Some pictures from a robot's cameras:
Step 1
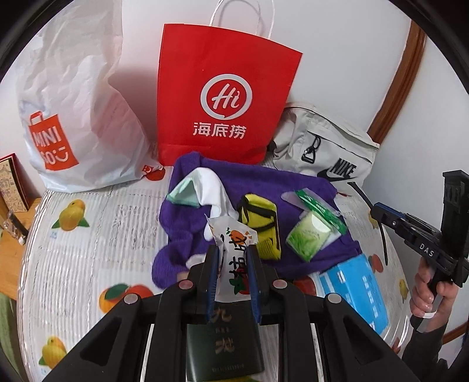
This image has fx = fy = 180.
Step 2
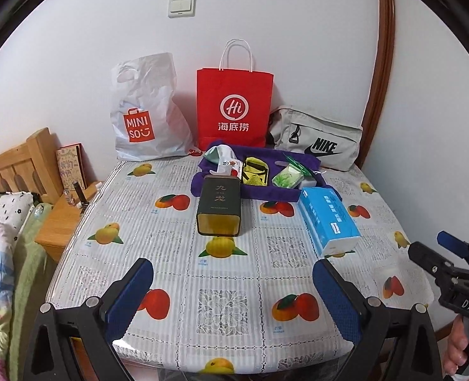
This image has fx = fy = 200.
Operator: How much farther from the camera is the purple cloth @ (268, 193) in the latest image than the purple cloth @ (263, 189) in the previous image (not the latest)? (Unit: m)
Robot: 0.095 meters
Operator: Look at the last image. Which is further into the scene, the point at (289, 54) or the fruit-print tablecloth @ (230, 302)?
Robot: the point at (289, 54)
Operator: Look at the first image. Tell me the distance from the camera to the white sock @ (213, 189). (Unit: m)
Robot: 0.255 meters
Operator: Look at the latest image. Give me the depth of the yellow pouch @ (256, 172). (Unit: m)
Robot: 0.526 meters
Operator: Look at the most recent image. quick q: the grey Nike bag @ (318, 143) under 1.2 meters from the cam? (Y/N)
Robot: Y
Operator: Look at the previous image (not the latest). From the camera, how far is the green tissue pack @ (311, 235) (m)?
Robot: 0.271 meters
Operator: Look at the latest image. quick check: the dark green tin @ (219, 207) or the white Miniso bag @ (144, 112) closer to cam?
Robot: the dark green tin
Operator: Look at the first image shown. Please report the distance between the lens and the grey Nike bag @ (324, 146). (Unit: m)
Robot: 0.346 meters
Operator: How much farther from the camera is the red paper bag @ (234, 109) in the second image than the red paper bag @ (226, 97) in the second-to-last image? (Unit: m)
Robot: 0.303 meters
